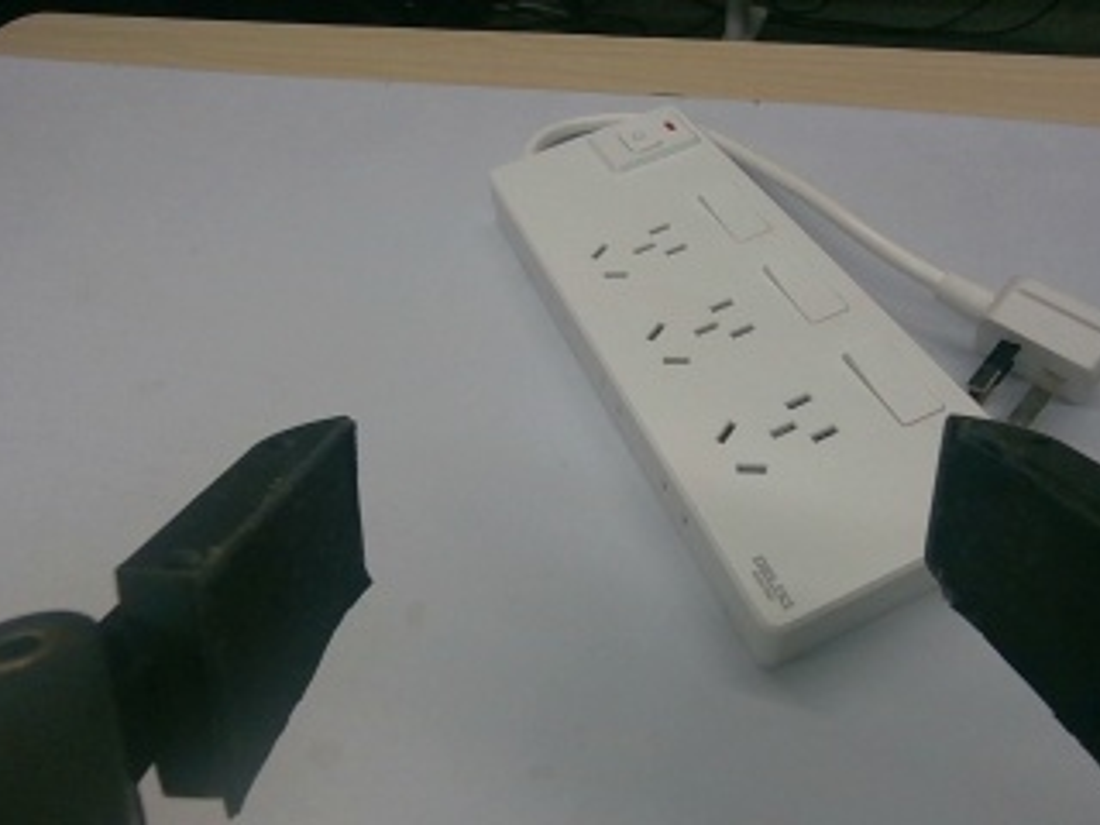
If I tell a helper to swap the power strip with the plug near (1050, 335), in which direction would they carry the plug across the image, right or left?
Left
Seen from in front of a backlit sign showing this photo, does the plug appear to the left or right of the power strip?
Right
